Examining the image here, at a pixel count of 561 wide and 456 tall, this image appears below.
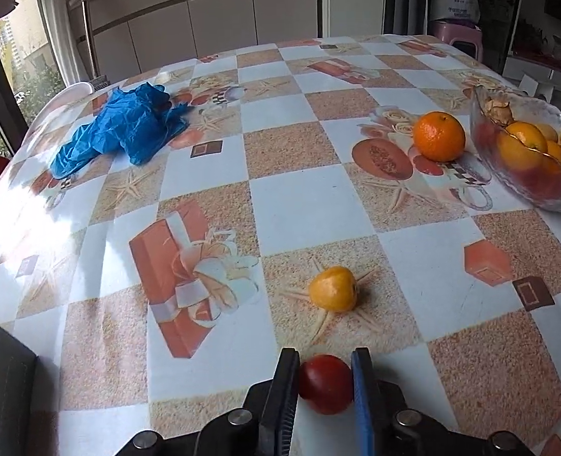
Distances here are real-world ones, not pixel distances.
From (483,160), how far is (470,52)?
1622 mm

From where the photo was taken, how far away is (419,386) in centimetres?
10.7

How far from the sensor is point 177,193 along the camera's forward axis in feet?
0.69

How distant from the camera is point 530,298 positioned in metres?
0.12

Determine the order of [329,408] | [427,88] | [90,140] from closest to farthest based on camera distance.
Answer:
1. [329,408]
2. [90,140]
3. [427,88]

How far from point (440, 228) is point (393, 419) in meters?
0.12

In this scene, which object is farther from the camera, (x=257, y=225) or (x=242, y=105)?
(x=242, y=105)

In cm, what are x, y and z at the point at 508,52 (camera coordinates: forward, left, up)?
(151.6, -149.5, 133.5)

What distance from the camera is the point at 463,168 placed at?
201 mm

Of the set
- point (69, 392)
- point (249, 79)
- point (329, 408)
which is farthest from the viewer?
point (249, 79)

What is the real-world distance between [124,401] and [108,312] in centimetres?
5.3

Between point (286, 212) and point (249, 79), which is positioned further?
point (249, 79)

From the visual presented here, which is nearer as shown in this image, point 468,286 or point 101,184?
point 468,286

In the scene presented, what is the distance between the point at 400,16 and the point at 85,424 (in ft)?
5.33

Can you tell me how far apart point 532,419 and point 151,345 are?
0.18 m

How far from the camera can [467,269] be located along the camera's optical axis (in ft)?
0.47

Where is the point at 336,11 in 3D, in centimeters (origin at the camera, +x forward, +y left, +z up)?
(114.3, -20.2, 97.7)

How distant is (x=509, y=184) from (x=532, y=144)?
0.04 metres

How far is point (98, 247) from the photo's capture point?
0.19 metres

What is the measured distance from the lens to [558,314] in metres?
0.12

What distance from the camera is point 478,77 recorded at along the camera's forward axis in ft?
1.07

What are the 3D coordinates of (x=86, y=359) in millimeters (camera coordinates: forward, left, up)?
(134, 106, -63)

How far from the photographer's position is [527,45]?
152.2 cm
